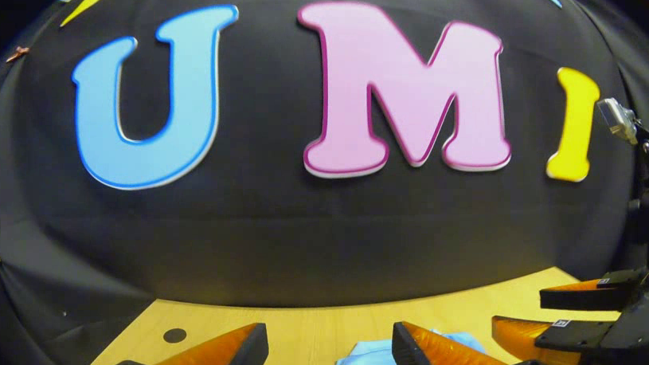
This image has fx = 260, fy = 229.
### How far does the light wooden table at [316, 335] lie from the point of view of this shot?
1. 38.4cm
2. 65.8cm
1

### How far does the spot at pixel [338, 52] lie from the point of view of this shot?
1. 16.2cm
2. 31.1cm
2

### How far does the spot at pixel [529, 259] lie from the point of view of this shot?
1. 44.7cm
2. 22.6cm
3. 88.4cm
1

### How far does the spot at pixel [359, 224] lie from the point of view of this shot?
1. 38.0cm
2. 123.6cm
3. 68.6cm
1

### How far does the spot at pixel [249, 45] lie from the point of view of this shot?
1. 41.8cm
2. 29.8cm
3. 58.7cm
2

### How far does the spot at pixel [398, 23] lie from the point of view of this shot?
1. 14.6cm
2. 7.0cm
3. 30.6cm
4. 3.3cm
3

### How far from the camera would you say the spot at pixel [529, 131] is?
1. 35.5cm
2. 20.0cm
1

